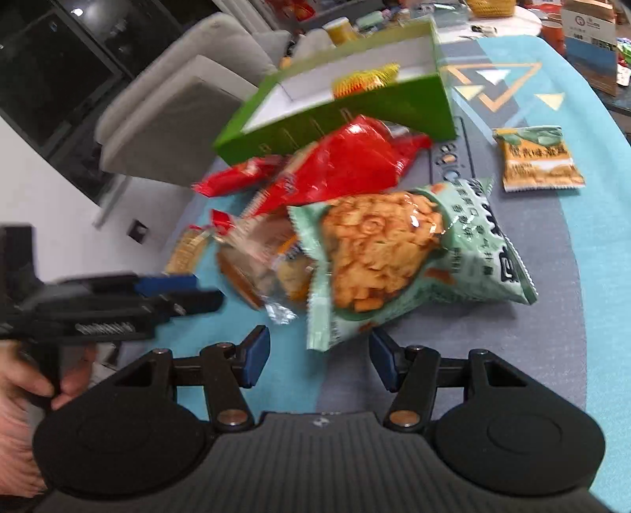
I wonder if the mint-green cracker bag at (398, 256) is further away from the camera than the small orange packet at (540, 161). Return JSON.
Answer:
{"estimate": false}
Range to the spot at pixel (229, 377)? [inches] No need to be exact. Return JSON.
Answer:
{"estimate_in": 3}
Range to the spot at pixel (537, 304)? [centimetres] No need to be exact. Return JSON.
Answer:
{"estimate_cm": 13}
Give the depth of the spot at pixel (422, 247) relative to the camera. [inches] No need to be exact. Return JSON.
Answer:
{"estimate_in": 5}
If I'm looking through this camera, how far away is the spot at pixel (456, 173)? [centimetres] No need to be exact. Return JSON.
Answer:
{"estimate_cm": 21}
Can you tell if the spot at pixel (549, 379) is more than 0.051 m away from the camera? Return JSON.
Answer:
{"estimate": true}
